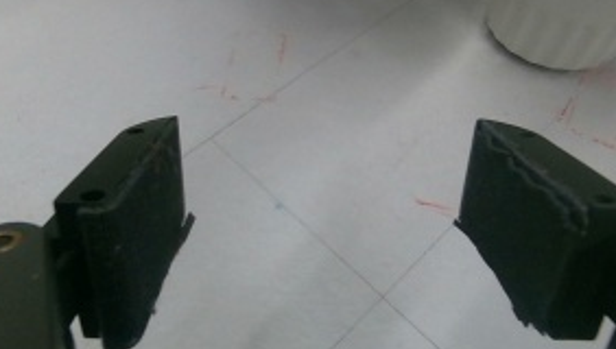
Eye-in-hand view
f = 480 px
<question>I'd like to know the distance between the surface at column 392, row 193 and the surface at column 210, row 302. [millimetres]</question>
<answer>78 mm</answer>
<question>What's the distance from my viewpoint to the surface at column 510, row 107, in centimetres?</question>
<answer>20.8 cm</answer>
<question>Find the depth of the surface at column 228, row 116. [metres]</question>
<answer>0.200 m</answer>
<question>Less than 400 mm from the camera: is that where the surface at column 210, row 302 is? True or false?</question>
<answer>True</answer>
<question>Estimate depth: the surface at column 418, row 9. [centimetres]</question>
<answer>24.1 cm</answer>
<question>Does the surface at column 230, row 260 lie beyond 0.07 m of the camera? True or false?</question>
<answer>True</answer>
